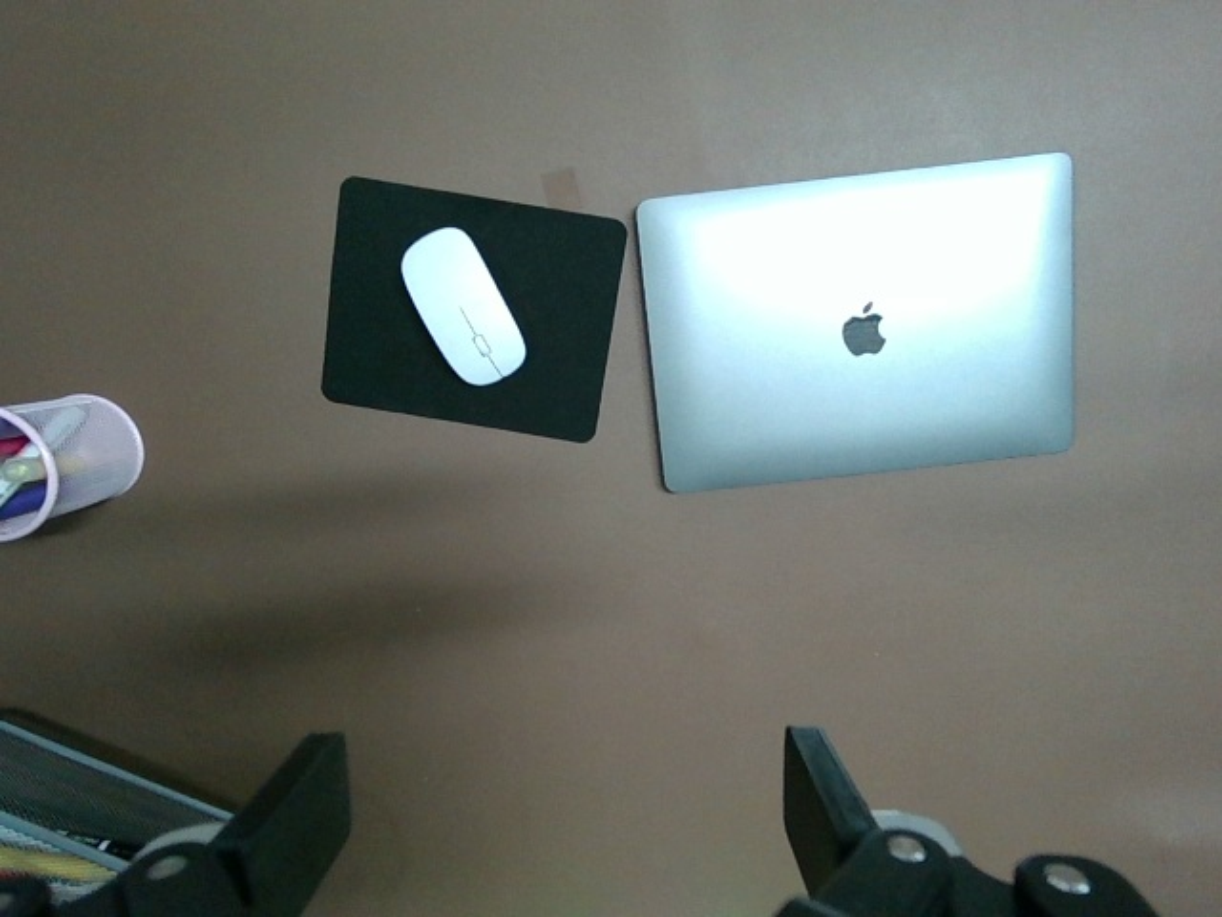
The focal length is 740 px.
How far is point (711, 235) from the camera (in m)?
0.520
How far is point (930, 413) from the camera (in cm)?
54.2
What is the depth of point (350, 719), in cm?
60.0
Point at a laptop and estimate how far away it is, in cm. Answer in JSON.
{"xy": [863, 323], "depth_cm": 53.0}
